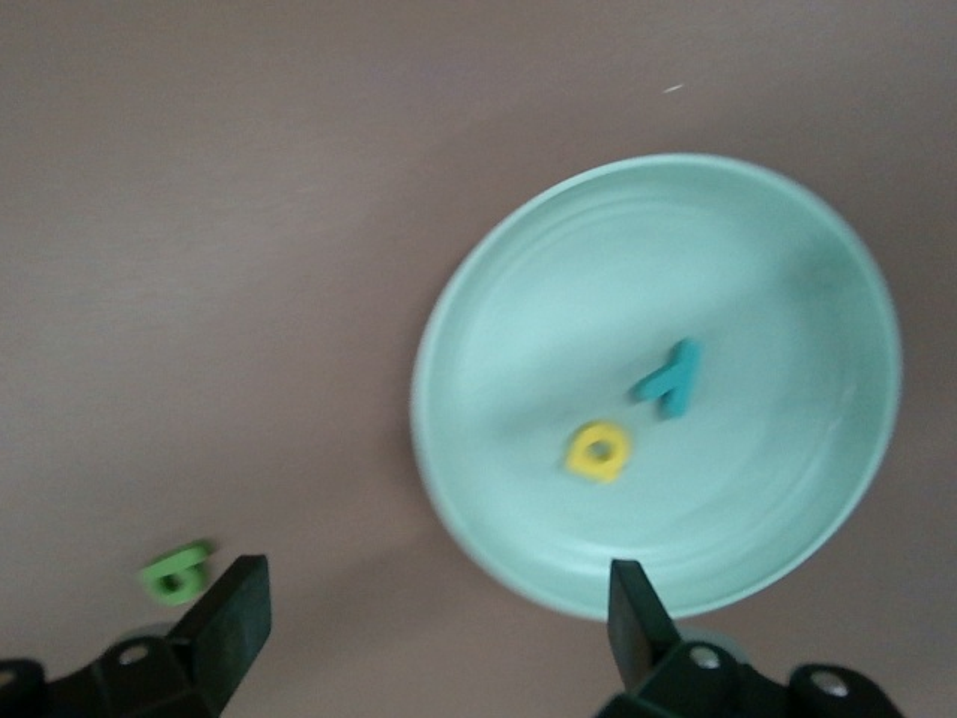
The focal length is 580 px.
From the wrist cam's point of view, where is the green plate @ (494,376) relative to the gripper's aim, horizontally and vertically in millimeters? 17 right / 43 up
how far forward along the gripper's pointing direction is the green plate relative to the finger tips
Answer in millimeters. 92
